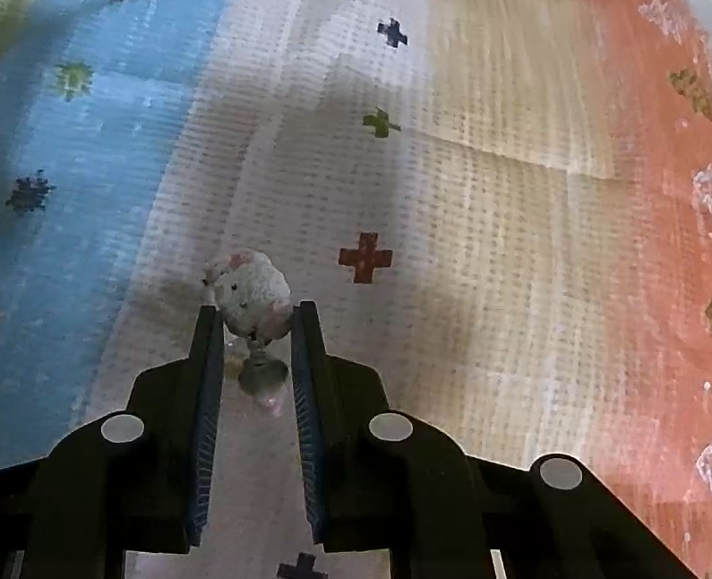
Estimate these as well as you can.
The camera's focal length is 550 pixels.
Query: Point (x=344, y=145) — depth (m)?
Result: The camera is 0.222 m from point (x=344, y=145).
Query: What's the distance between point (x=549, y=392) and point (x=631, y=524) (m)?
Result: Close to 0.141 m.
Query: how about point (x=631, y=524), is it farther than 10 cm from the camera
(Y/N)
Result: N.
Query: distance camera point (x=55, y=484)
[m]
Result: The camera is 0.066 m from point (x=55, y=484).
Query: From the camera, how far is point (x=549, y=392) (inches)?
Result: I'd say 8.0 in.
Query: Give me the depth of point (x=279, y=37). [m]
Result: Point (x=279, y=37) sits about 0.237 m away.
